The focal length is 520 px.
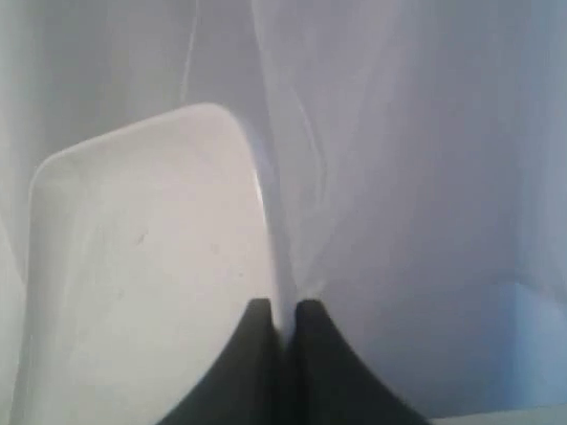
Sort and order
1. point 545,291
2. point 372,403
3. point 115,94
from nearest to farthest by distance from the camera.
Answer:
point 372,403 → point 115,94 → point 545,291

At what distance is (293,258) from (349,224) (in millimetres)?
59

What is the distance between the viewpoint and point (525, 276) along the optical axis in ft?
1.597

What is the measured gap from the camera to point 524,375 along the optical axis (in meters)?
0.529

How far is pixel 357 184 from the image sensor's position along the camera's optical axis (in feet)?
1.463

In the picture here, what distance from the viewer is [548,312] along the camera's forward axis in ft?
1.646

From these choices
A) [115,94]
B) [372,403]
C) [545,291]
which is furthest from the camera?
[545,291]

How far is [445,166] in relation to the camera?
0.442 meters

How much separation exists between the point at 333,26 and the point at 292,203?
149mm

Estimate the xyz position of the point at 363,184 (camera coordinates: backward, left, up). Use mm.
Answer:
(-446, -69, 24)

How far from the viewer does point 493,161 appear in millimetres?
442

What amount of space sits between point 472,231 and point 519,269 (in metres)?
0.062

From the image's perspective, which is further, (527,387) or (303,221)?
(527,387)

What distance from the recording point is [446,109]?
42.3 centimetres

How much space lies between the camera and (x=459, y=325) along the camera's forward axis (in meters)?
0.502

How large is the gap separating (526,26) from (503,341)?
0.293 meters

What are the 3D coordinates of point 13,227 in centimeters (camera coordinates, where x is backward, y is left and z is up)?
(-46.0, 24.0, -1.3)

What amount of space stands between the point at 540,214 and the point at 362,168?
6.53 inches

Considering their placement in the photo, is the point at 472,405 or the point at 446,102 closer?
the point at 446,102

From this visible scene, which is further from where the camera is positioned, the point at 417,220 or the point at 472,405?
the point at 472,405

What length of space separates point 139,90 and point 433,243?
0.286 m

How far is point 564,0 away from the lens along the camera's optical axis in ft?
1.283

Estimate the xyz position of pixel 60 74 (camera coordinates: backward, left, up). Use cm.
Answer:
(-41.6, 18.0, 11.1)
